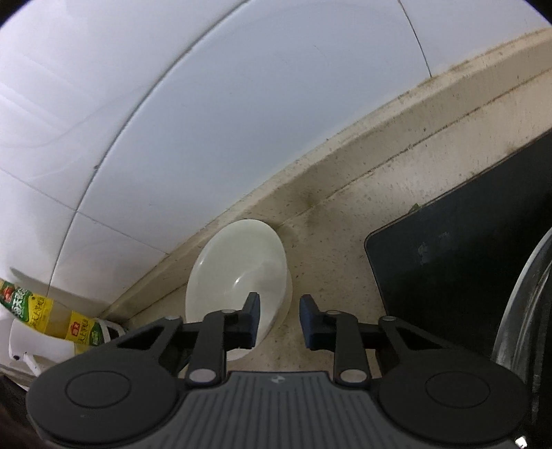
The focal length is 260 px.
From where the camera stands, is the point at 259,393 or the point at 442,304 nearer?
the point at 259,393

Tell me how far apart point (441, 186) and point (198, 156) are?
0.193 m

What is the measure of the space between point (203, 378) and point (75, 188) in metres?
0.232

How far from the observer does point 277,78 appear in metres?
0.151

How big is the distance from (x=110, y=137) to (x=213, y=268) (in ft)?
0.461

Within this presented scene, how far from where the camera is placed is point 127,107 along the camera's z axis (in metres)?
0.143

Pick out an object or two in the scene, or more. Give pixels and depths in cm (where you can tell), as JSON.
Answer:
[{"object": "yellow-labelled bottle", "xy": [44, 311]}, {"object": "dark flat panel", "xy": [448, 268], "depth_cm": 14.0}]

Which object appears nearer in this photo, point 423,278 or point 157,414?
point 157,414

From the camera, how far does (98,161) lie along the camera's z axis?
0.562 feet

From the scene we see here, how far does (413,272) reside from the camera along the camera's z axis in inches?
6.11

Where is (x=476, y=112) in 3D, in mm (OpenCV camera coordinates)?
(179, -116, 159)

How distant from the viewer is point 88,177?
180mm

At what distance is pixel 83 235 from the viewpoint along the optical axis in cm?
23.7

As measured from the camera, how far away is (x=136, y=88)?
0.438 feet

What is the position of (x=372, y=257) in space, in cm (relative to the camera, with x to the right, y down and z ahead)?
(6.9, 1.2, 17.8)

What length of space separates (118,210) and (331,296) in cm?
21.5

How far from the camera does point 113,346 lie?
6.5 cm

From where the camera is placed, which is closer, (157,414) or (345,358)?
(157,414)
